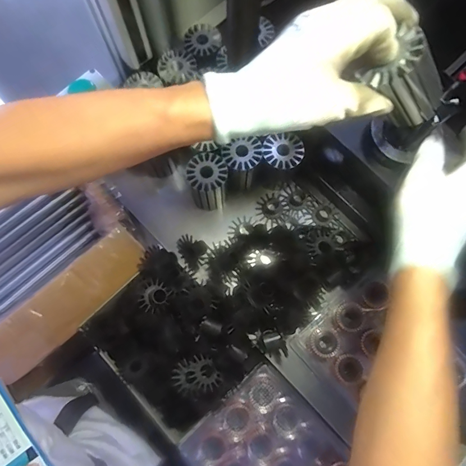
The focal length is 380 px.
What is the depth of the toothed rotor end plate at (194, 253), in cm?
52.5
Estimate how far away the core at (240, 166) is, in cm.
51.9
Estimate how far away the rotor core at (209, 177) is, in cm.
51.7
